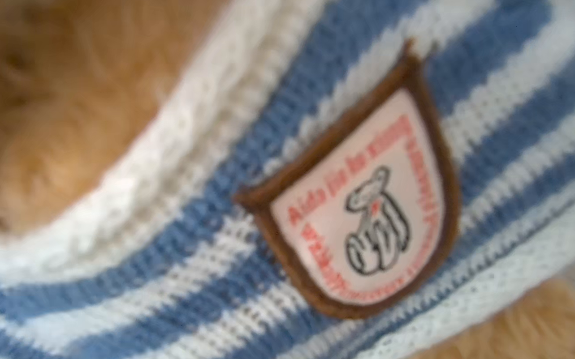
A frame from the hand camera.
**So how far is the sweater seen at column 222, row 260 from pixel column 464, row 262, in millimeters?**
approx. 52 mm

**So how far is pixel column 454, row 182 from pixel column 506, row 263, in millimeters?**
approx. 24 mm

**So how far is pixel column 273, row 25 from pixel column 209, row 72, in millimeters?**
approx. 12 mm

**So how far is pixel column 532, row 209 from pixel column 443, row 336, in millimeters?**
approx. 31 mm

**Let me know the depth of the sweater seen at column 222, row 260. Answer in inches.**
approx. 2.0 in

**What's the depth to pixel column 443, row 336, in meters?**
approx. 0.067 m

